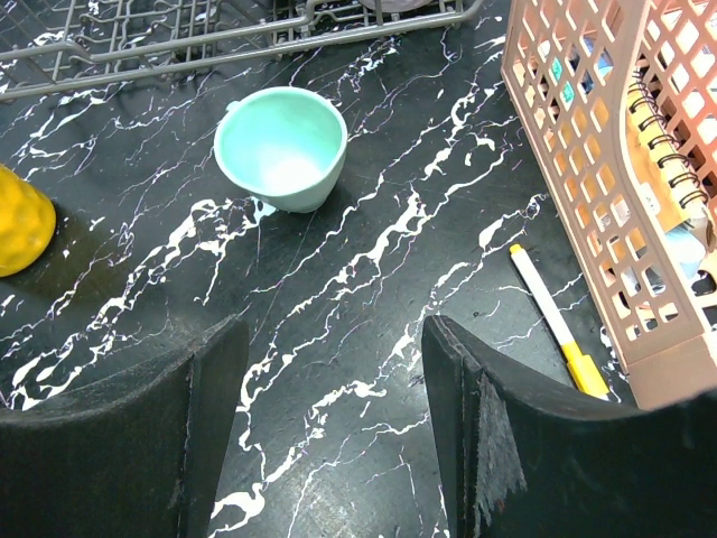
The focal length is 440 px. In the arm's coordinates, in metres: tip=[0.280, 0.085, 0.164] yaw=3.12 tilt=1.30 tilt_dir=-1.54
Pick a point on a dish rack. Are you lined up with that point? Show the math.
Dish rack: at (71, 45)
Spot straight below the gripper: (381, 391)
Error right in the picture ≈ -0.214 m
Error up in the picture ≈ 0.240 m
Picture right, in the arm's axes = (cos(yaw), sin(yaw)) = (cos(3.12), sin(3.12)) = (-1.000, 0.022)
Picture up, in the arm's axes = (-sin(yaw), cos(yaw)) = (-0.022, -1.000)
Move = error right × picture right + error up × picture up = -0.214 × (-1.000, 0.022) + 0.240 × (-0.022, -1.000) = (0.209, -0.245) m
New position = tip + move = (0.280, 0.085) + (0.209, -0.245) = (0.489, -0.160) m
Length of the move = √(0.209² + (-0.245)²) = 0.322 m
Lined up (within 0.02 m)? 0.322 ≥ 0.02, so no
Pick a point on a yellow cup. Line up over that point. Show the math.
Yellow cup: at (28, 218)
Spot straight below the gripper: (381, 391)
Error right in the picture ≈ -0.273 m
Error up in the picture ≈ 0.136 m
Picture right, in the arm's axes = (cos(yaw), sin(yaw)) = (cos(3.12), sin(3.12)) = (-1.000, 0.022)
Picture up, in the arm's axes = (-sin(yaw), cos(yaw)) = (-0.022, -1.000)
Move = error right × picture right + error up × picture up = -0.273 × (-1.000, 0.022) + 0.136 × (-0.022, -1.000) = (0.270, -0.142) m
New position = tip + move = (0.280, 0.085) + (0.270, -0.142) = (0.550, -0.057) m
Length of the move = √(0.270² + (-0.142)²) = 0.305 m
Already lined up (within 0.02 m)? 0.305 ≥ 0.02, so no
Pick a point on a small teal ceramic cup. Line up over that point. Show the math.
Small teal ceramic cup: at (280, 139)
Spot straight below the gripper: (381, 391)
Error right in the picture ≈ -0.069 m
Error up in the picture ≈ 0.185 m
Picture right, in the arm's axes = (cos(yaw), sin(yaw)) = (cos(3.12), sin(3.12)) = (-1.000, 0.022)
Picture up, in the arm's axes = (-sin(yaw), cos(yaw)) = (-0.022, -1.000)
Move = error right × picture right + error up × picture up = -0.069 × (-1.000, 0.022) + 0.185 × (-0.022, -1.000) = (0.065, -0.187) m
New position = tip + move = (0.280, 0.085) + (0.065, -0.187) = (0.345, -0.102) m
Length of the move = √(0.065² + (-0.187)²) = 0.198 m
Already lined up (within 0.02 m)? 0.198 ≥ 0.02, so no
